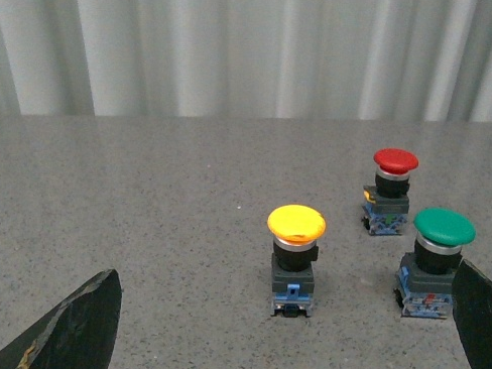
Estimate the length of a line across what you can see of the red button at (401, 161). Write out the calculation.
Real size ≈ 3.6 cm
Endpoints: (375, 161), (417, 161)
Size in pixels = 417 − 375 = 42 px
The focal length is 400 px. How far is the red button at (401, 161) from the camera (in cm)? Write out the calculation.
Depth = focal length × real size / size in pixels = 400 × 3.6 / 42 = 34.3 cm
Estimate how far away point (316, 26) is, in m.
0.61
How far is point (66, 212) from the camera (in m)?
0.41
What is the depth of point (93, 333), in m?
0.08
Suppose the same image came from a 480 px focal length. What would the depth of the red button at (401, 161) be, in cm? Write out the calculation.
Depth = focal length × real size / size in pixels = 480 × 3.6 / 42 = 41.1 cm
